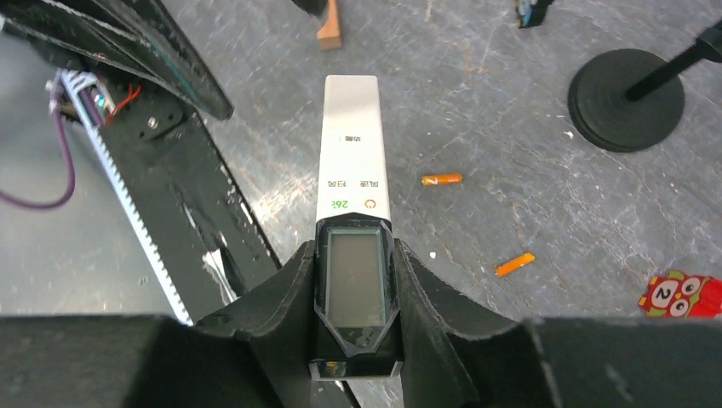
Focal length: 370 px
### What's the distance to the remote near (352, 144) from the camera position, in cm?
Around 16.4 centimeters

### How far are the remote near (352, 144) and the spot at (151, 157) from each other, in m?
Around 0.366 meters

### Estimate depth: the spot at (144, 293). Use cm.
Around 41.9 centimeters

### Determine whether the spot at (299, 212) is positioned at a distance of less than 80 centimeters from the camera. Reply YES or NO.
YES

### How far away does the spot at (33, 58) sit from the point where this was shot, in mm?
Around 465 millimeters

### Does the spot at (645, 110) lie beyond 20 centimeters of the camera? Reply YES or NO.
YES

